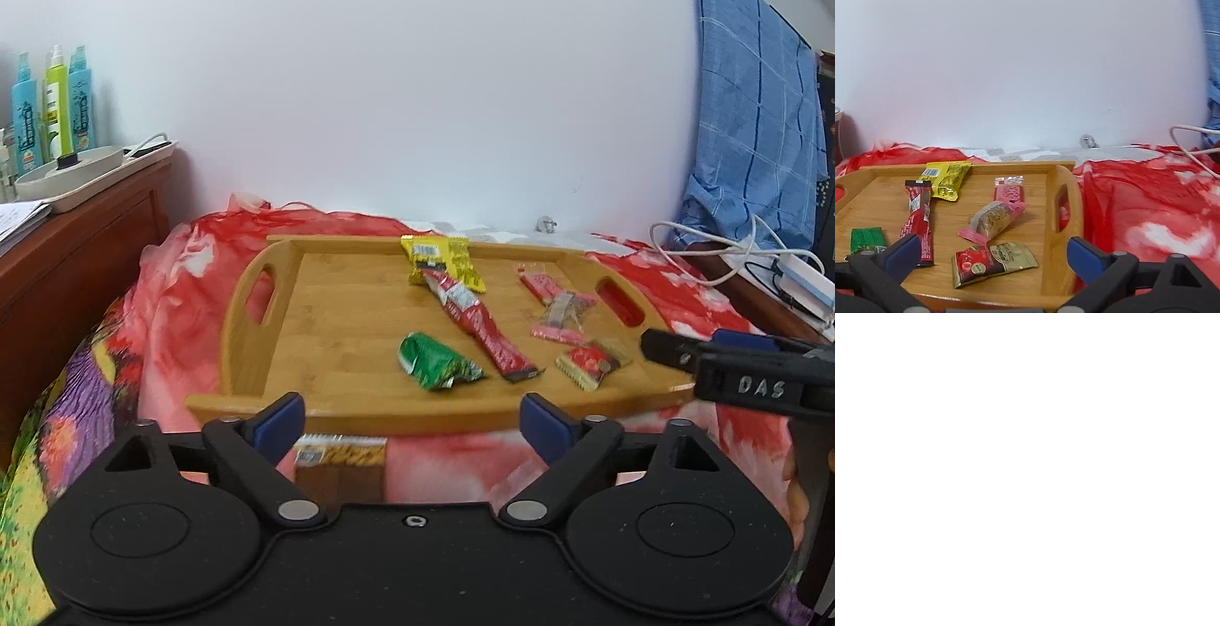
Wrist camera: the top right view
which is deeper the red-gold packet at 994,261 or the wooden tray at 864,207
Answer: the wooden tray
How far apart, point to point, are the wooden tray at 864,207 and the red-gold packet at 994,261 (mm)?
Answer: It comes to 236 millimeters.
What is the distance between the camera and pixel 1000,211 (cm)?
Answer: It's roughly 26.0 centimeters from the lens.
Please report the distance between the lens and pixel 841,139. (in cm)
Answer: Somewhere near 65.9 centimeters.
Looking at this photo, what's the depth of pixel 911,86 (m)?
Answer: Depth: 0.588 meters.
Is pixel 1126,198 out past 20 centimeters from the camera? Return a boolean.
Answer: true
